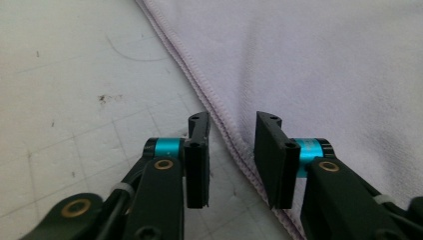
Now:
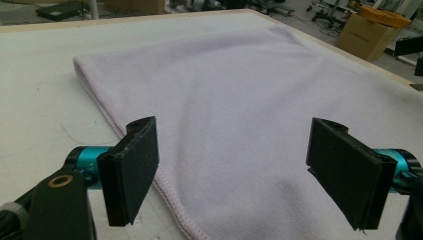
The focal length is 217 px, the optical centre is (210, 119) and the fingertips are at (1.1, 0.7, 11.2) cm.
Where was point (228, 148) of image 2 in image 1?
[306, 79]
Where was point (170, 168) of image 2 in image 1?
[230, 95]
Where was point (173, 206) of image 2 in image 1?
[233, 142]
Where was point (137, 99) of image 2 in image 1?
[192, 10]
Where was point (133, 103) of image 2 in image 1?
[188, 14]
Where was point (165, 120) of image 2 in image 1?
[225, 38]
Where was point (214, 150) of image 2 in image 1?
[287, 80]
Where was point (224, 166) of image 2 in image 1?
[300, 101]
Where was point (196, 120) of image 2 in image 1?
[264, 41]
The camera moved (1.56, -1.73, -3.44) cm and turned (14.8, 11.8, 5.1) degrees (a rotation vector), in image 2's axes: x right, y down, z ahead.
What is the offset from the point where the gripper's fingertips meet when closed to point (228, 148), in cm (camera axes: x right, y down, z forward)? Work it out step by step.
In image 1: (306, 79)
Lens distortion: small
With the camera's turn undone = (306, 79) rotated by (-14.8, -11.8, -5.1) degrees = (254, 131)
Disparity in x = 254 − 228 = 26 px
Pixels from centre = 254 − 210 = 44 px
Depth = (focal length × move right − pixels from centre × move ahead) / disparity = (217 × 1.56 − 44 × (-3.44)) / 26 = (338.52 − (-151.36)) / 26 = 489.88 / 26 = 18.8 cm
Right of the camera = (x − centre x) × depth / focal length = (228 − 210) × 18.8 / 217 = 1.6 cm
Down from the camera = (y − centre y) × depth / focal length = (148 − 119) × 18.8 / 217 = 2.5 cm
From the fingertips = (right, down, depth) − fingertips = (1.6, 2.5, 18.8) − (1.1, 0.7, 11.2) = (0.5, 1.8, 7.6) cm
Between the fingers? no
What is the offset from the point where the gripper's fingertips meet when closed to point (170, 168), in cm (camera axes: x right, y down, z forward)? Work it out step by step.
In image 1: (230, 95)
Lens distortion: small
With the camera's turn undone = (230, 95) rotated by (-14.8, -11.8, -5.1) degrees = (185, 152)
Disparity in y = 152 − 168 = -16 px
Pixels from centre = 152 − 119 = 33 px
Depth = (focal length × move down − pixels from centre × move ahead) / disparity = (217 × (-1.73) − 33 × (-3.44)) / (-16) = (-375.41 − (-113.52)) / (-16) = -261.89 / (-16) = 16.4 cm
Right of the camera = (x − centre x) × depth / focal length = (170 − 210) × 16.4 / 217 = -3.0 cm
Down from the camera = (y − centre y) × depth / focal length = (168 − 119) × 16.4 / 217 = 3.7 cm
From the fingertips = (right, down, depth) − fingertips = (-3.0, 3.7, 16.4) − (1.1, 0.7, 11.2) = (-4.1, 3.0, 5.2) cm
Between the fingers? no
